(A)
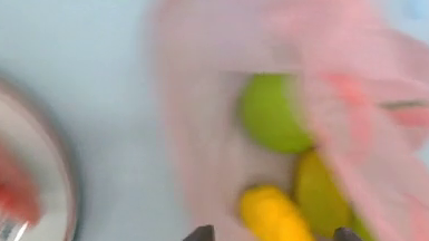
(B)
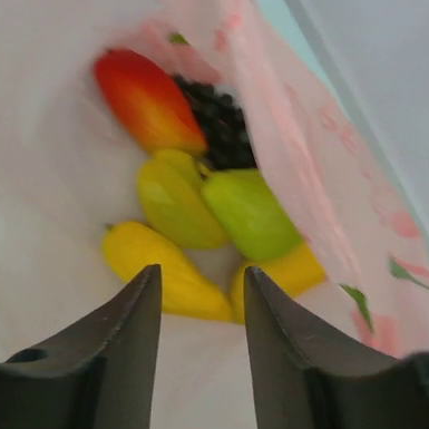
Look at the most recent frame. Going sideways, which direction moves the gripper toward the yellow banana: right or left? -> left
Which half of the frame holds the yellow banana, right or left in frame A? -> right
